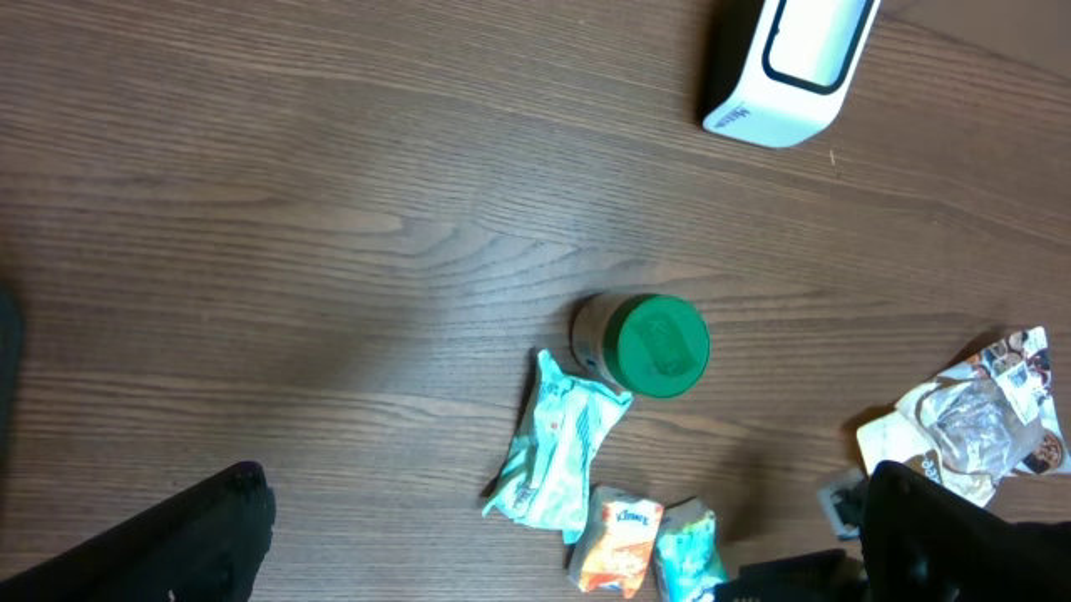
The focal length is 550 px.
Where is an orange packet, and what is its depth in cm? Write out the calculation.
Position in the image: (611, 554)
Opposite edges: (583, 534), (650, 556)
Size in the image = √((650 − 583)² + (556 − 534)²) = 71 px
Actual size ≈ 5.3 cm
Depth = focal length × actual size / size in the image = 550 × 5.3 / 71 = 41.1 cm
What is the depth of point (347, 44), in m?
0.36
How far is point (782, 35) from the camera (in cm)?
37.2
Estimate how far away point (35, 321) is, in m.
0.32
